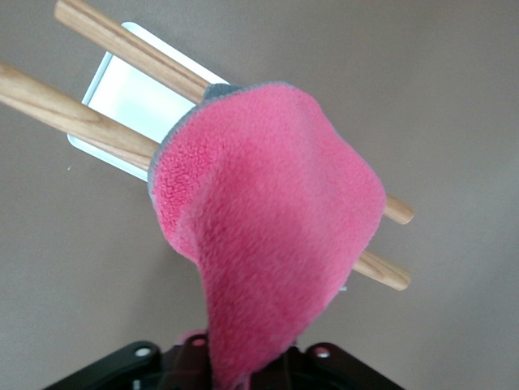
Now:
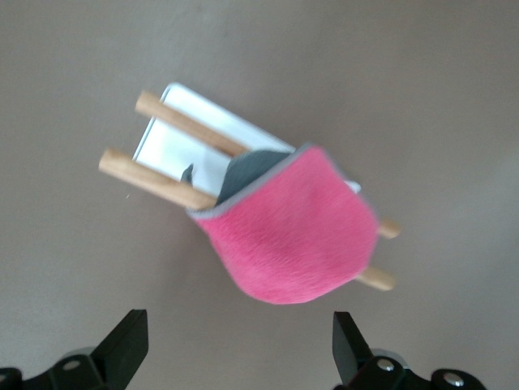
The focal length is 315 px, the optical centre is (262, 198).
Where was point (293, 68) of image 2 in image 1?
[284, 17]
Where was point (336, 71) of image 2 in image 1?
[335, 25]
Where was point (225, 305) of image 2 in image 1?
[194, 308]
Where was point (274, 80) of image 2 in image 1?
[260, 30]
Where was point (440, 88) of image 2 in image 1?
[452, 56]
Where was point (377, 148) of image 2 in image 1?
[379, 123]
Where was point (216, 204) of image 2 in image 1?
moved
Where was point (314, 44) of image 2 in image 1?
out of view
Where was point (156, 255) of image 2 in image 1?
[106, 245]
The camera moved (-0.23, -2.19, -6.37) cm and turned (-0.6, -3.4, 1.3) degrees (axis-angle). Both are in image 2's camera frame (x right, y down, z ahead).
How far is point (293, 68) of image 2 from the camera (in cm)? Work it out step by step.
Same point in image 1: (284, 17)
Lens distortion: small
Without the rotation = (284, 17) rotated by (0.6, 3.4, -1.3) degrees = (299, 11)
Disparity in y = 11 − 68 = -57 px
Pixels from centre = 11 − 198 = -187 px
Depth = (focal length × move down − pixels from centre × move ahead) ÷ disparity = (315 × (-2.19) − (-187) × (-6.37)) ÷ (-57) = (-689.85 − 1191.19) ÷ (-57) = -1881.04 ÷ (-57) = 33.0 cm
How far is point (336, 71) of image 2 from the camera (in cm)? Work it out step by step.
Same point in image 1: (335, 25)
Lens distortion: small
Without the rotation = (335, 25) rotated by (0.6, 3.4, -1.3) degrees = (351, 16)
Disparity in y = 16 − 71 = -55 px
Pixels from centre = 16 − 198 = -182 px
Depth = (focal length × move down − pixels from centre × move ahead) ÷ disparity = (315 × (-2.19) − (-182) × (-6.37)) ÷ (-55) = (-689.85 − 1159.34) ÷ (-55) = -1849.19 ÷ (-55) = 33.6 cm
